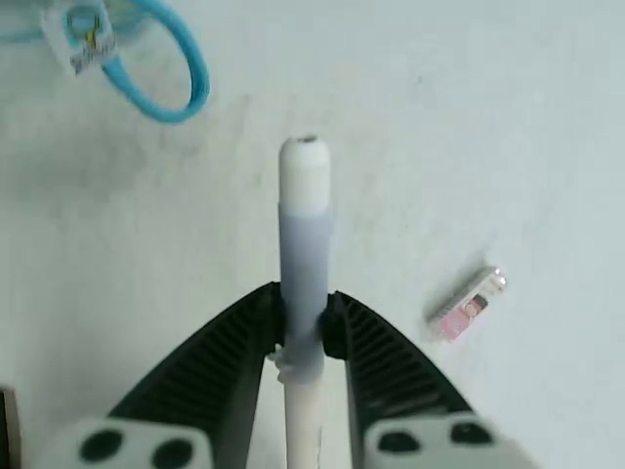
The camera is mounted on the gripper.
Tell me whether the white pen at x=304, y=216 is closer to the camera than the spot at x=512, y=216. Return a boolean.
True

